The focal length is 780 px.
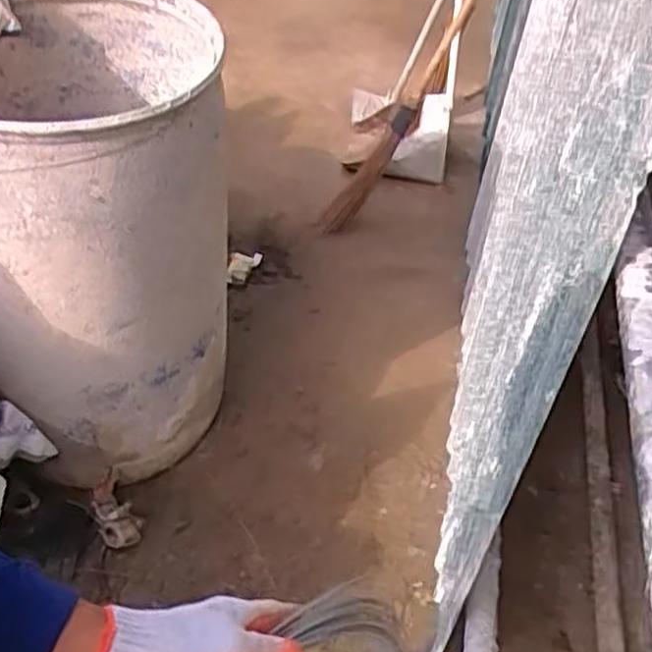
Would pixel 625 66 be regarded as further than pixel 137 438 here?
No

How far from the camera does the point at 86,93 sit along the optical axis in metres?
1.630

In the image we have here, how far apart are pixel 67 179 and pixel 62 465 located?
2.458 ft

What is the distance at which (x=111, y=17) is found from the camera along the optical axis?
5.070 ft

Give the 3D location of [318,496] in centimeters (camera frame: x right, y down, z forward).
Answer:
(-1.8, 38.5, 180.0)

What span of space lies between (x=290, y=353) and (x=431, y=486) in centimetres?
56.6

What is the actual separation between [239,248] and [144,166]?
1186mm

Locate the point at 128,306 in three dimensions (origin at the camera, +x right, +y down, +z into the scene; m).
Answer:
(-0.347, -0.034, 1.356)

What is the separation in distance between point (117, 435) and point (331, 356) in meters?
0.785

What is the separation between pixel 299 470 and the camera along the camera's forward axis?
6.049 feet

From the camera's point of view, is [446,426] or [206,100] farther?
[446,426]

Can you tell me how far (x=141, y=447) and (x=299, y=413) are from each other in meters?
0.456

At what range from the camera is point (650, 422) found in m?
0.671

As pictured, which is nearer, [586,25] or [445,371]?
[586,25]

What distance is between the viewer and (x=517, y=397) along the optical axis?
4.003 ft

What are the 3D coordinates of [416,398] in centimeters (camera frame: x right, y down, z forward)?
(24.1, 19.1, 211.6)

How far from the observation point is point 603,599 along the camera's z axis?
1667 mm

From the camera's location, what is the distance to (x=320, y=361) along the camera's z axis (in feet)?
7.269

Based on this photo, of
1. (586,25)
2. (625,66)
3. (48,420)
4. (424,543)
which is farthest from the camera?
(424,543)

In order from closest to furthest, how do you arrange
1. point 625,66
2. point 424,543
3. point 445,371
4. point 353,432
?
1. point 625,66
2. point 424,543
3. point 353,432
4. point 445,371

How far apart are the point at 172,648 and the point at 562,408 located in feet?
5.484

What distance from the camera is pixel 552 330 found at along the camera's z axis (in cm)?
107.6

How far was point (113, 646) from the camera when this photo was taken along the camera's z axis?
0.460 m
